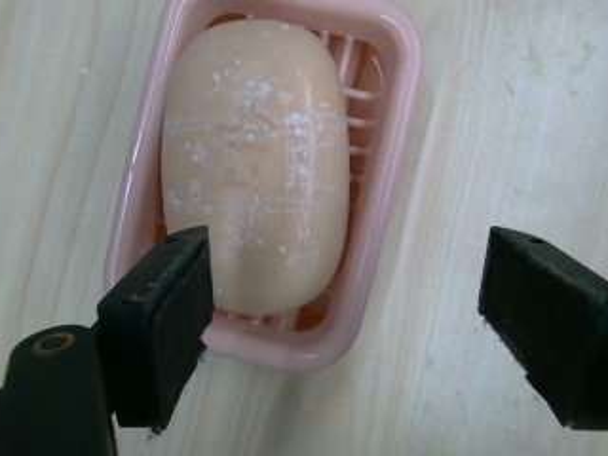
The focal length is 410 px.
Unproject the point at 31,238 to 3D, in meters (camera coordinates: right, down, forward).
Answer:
(-0.109, 0.004, 0.165)

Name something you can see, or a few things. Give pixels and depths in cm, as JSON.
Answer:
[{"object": "pink soap dish", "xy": [380, 173], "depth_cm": 12.8}]

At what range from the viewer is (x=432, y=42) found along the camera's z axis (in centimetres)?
15.6

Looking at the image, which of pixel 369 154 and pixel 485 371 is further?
pixel 485 371

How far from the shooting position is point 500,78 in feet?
0.508

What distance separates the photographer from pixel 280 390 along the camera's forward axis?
16.1 cm

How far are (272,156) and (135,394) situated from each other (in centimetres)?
6.9

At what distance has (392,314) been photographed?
0.520 feet

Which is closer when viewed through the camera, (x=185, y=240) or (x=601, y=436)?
(x=185, y=240)

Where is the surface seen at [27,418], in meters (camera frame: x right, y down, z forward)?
(-0.035, 0.024, 0.052)

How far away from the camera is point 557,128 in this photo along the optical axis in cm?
15.4

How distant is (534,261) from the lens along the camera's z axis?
0.264ft

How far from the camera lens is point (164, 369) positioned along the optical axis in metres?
0.071

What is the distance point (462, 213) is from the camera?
0.157 m

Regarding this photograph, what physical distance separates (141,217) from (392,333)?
0.331 ft

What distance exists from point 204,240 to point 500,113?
0.125 m

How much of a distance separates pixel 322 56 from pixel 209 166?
46mm

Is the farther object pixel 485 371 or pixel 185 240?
pixel 485 371
